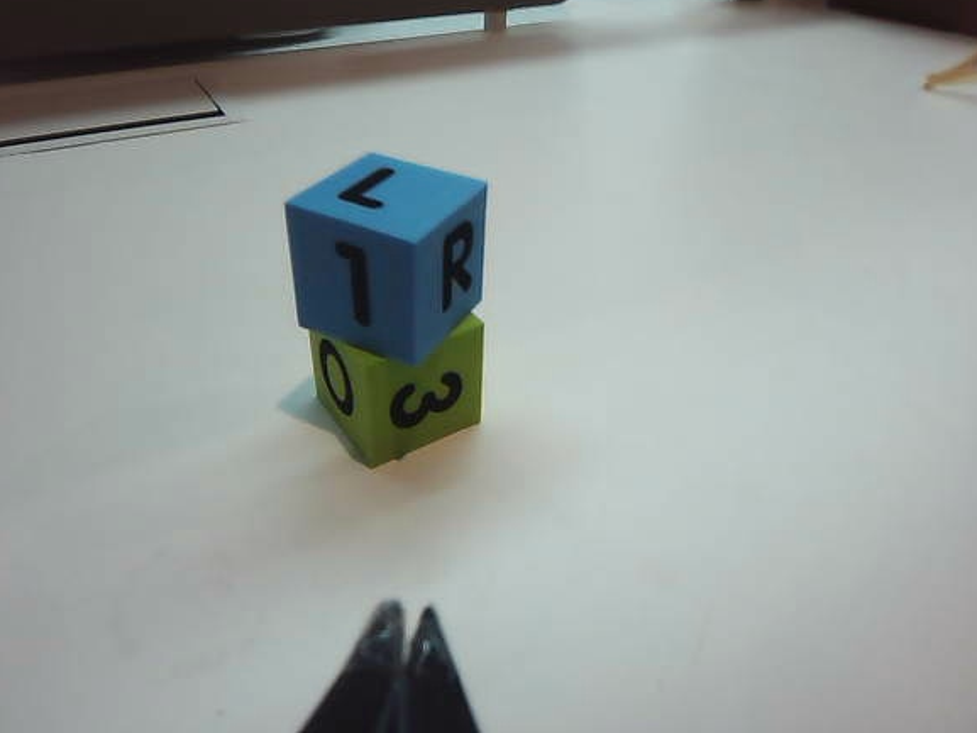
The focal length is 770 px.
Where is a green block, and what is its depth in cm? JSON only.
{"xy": [393, 407], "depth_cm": 28.1}
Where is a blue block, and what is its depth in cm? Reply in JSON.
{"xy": [386, 234], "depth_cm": 23.8}
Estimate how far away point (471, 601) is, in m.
0.245
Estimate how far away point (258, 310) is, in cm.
37.4
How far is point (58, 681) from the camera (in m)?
0.219
